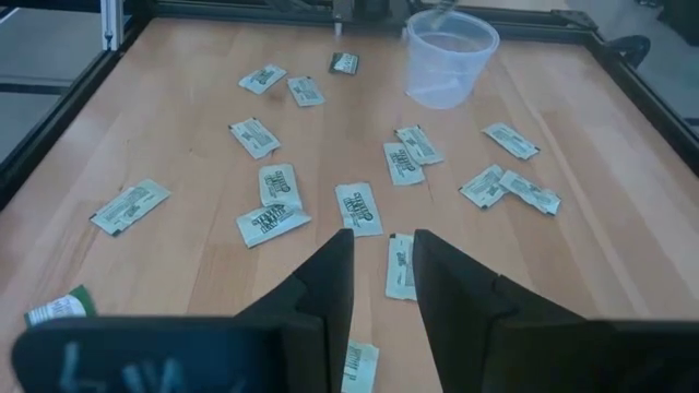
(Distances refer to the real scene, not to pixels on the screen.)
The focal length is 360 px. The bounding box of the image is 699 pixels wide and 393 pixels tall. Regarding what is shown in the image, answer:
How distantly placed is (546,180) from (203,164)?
36.3 cm

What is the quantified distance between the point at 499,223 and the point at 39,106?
522 mm

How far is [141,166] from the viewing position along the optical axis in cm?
36.1

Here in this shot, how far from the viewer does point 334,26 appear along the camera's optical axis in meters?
0.572

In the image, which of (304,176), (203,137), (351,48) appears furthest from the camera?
(351,48)

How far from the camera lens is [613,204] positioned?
0.366m

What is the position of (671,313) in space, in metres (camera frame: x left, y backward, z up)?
(-0.266, -0.292, -0.099)

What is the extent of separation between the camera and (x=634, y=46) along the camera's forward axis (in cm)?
54.1

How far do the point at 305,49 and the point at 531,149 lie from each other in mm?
340

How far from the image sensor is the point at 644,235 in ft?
1.127

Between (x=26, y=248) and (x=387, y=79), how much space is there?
42.6 cm

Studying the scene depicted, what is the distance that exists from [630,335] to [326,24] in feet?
2.003

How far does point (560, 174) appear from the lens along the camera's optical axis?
1.280ft

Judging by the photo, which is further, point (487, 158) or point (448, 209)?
point (487, 158)

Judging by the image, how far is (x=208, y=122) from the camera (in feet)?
1.342

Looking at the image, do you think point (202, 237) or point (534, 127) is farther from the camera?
point (534, 127)

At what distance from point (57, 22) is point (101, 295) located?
1.692 ft

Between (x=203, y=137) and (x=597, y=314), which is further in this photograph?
(x=203, y=137)

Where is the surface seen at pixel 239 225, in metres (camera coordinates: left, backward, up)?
(0.098, -0.321, -0.028)

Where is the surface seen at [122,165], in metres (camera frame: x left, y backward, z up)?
(0.229, -0.359, 0.029)

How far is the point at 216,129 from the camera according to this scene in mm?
403

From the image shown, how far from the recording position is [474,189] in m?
0.367

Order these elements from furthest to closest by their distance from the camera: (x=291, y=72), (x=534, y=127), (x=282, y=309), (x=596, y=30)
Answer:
(x=596, y=30) > (x=291, y=72) > (x=534, y=127) > (x=282, y=309)
